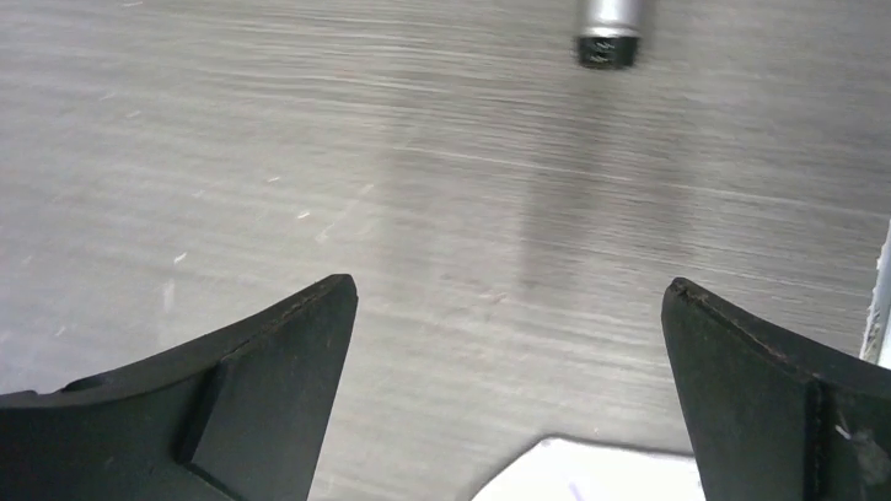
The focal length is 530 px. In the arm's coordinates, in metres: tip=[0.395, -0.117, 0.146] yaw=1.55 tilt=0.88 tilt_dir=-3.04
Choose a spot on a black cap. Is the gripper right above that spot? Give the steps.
Black cap: at (606, 53)
Where the gripper would land: (545, 257)
Offset right in the image: about 0.030 m
Offset up in the image: about 0.089 m
Image right, in the arm's axes = (cos(yaw), sin(yaw)) = (cos(1.55), sin(1.55)) = (0.021, 1.000)
Image up, in the arm's axes = (-sin(yaw), cos(yaw)) = (-1.000, 0.021)
Move = offset right * image right + offset up * image up = 0.030 * (0.021, 1.000) + 0.089 * (-1.000, 0.021) = (-0.088, 0.032) m
New position = tip + move = (0.395, -0.117) + (-0.088, 0.032) = (0.307, -0.085) m
Distance to move = sqrt((-0.088)^2 + 0.032^2) = 0.094 m
Lined up (within 0.02 m)? 0.094 >= 0.02, so no
